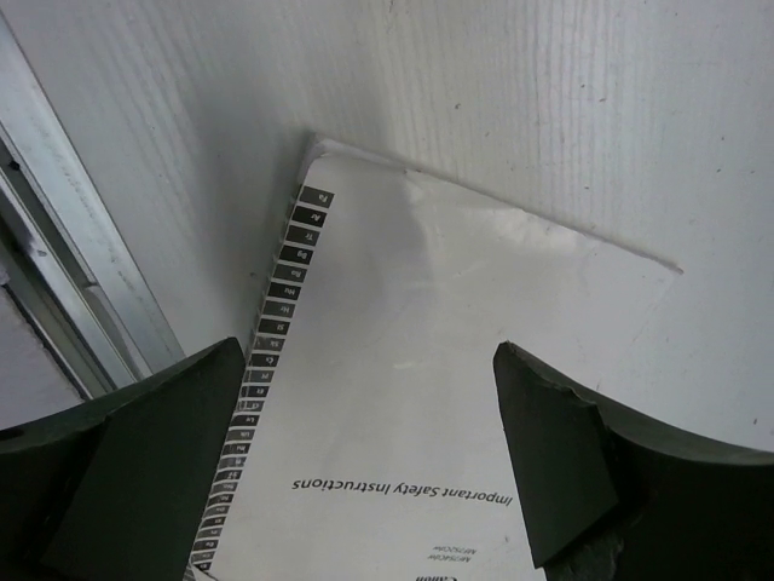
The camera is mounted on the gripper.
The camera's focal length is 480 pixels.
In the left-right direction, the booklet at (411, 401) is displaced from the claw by 2 centimeters to the right.
